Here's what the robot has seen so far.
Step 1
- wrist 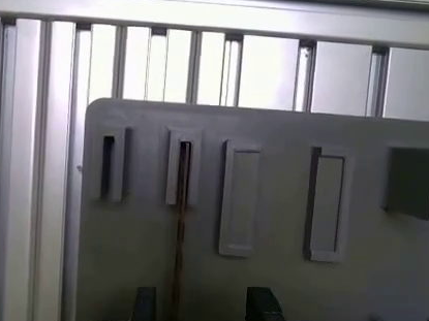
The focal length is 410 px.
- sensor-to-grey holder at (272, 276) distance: 0.218 m
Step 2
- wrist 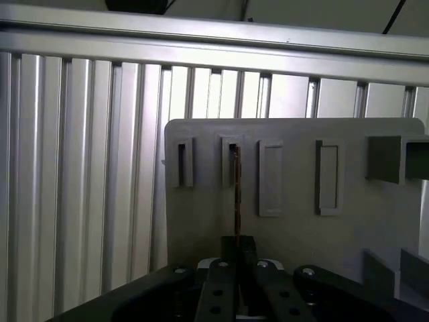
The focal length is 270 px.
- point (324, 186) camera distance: 0.203 m
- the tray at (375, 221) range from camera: 0.212 m
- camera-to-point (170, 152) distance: 0.199 m
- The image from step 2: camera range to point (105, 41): 0.208 m
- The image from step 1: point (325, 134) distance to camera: 0.218 m
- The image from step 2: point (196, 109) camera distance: 0.211 m
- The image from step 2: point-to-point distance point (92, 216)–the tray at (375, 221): 0.231 m
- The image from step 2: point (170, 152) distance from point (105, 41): 0.104 m
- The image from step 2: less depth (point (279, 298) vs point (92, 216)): point (279, 298)
